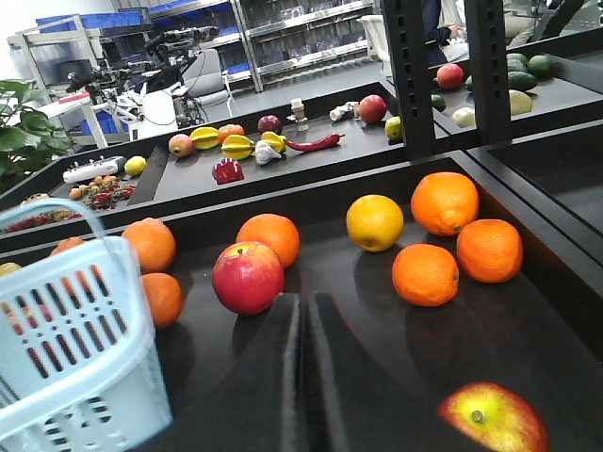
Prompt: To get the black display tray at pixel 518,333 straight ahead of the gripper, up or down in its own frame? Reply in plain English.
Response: In the end effector's frame, pointing straight at the black display tray at pixel 518,333 requires the gripper to move down.

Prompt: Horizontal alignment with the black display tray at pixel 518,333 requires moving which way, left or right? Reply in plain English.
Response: The black display tray at pixel 518,333 lies to the gripper's right.

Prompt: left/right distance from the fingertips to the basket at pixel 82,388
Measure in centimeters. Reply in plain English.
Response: The left-right offset of the basket at pixel 82,388 with respect to the end effector is 14.8cm left.

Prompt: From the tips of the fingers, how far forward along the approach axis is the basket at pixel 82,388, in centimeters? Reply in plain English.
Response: The forward distance from the fingertips along the gripper's axis to the basket at pixel 82,388 is 15.8cm.

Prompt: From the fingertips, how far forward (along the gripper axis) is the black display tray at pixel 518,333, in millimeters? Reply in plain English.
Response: Projected onto the approach axis, the distance from the fingertips to the black display tray at pixel 518,333 comes to 299mm.

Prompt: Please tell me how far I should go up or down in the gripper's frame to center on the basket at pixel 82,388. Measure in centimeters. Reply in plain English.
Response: In the gripper's frame, the vertical correction needed to align with the basket at pixel 82,388 is 15.9cm down.

